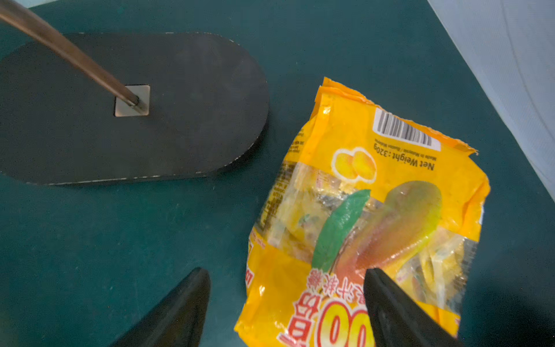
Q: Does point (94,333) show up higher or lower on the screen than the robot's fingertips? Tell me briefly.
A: Point (94,333) is lower in the image.
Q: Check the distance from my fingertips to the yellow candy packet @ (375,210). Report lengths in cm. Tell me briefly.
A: The gap between the jaw tips and the yellow candy packet @ (375,210) is about 7.2 cm.
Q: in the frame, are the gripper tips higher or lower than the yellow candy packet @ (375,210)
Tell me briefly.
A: The gripper tips are lower in the frame.
